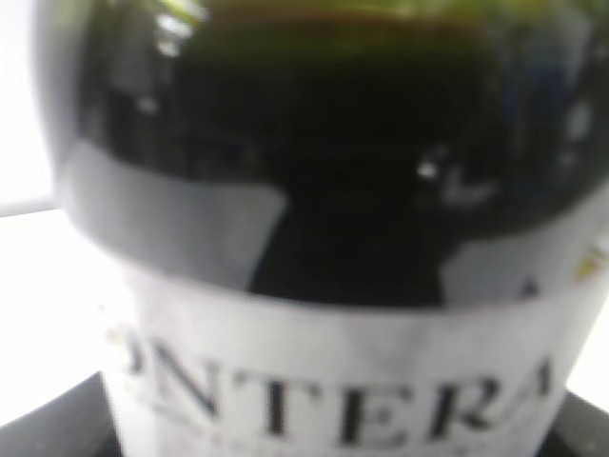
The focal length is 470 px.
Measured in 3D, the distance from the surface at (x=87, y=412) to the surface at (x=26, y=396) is 144 millimeters.
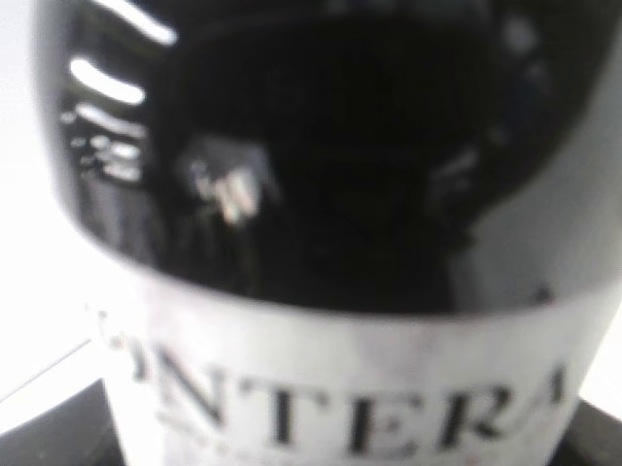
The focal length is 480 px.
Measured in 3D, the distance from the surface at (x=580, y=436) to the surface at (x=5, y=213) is 457 millimeters.
